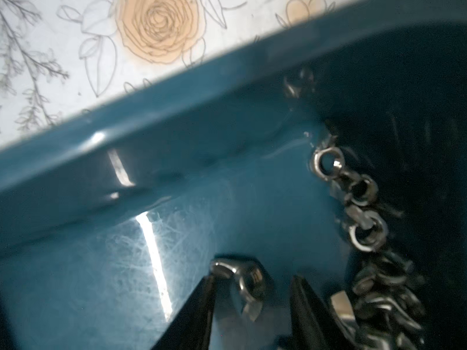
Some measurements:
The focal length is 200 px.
The single wing nut @ (248, 281), left or right of the fingertips, and how much?
0.2 centimeters to the left
